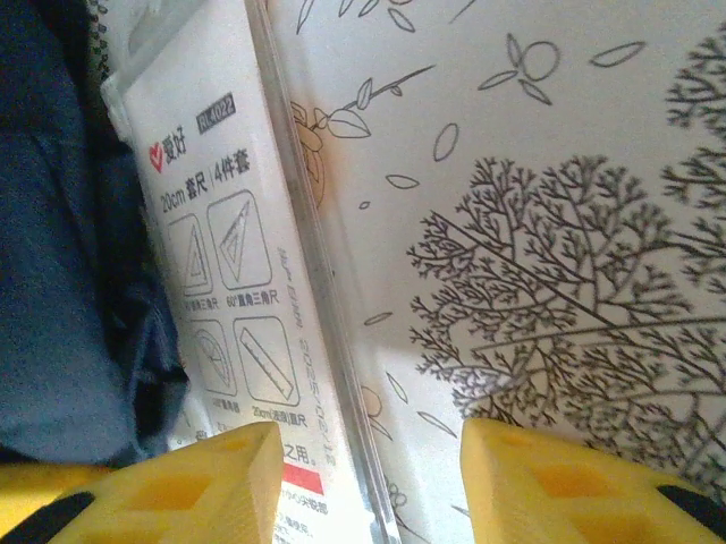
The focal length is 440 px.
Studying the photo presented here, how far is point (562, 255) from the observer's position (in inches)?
2.88

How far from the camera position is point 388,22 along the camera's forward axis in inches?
3.28

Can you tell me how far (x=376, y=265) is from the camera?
9.9 centimetres

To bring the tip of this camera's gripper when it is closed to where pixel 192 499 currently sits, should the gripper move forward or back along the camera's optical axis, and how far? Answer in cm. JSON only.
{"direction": "back", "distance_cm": 2.2}

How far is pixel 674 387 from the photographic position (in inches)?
2.64

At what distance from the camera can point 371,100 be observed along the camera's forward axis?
3.54 inches

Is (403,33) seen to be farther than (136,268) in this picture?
No

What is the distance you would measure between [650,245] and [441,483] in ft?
0.226

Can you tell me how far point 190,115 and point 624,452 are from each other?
0.137m

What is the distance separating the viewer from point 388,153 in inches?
3.55

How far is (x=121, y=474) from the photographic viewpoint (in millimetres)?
69

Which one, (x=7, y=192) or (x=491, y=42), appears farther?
(x=7, y=192)

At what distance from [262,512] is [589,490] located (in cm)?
5.5

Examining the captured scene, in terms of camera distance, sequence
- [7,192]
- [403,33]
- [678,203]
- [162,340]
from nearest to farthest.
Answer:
[678,203] → [403,33] → [7,192] → [162,340]

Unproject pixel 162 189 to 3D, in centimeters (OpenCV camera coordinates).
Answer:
(-7.0, -2.8, 15.1)

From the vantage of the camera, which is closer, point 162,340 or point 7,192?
point 7,192

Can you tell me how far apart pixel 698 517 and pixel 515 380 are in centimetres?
3.3

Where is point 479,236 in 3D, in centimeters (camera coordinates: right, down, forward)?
(2.1, -0.7, 8.2)

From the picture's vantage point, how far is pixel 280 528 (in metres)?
0.149

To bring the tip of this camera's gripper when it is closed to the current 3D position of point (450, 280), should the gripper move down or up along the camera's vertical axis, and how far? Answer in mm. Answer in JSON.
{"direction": "up", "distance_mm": 34}

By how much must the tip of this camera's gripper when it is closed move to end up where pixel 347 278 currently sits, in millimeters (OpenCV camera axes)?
(-6, -34, 12)

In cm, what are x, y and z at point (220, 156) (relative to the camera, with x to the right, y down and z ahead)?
(-4.2, -3.3, 12.6)

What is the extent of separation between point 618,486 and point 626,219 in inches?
1.54

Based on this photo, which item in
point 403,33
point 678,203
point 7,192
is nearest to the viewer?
point 678,203

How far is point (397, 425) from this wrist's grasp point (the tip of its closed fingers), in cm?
1.5

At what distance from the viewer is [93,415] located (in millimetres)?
140

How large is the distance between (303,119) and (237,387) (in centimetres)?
9.2
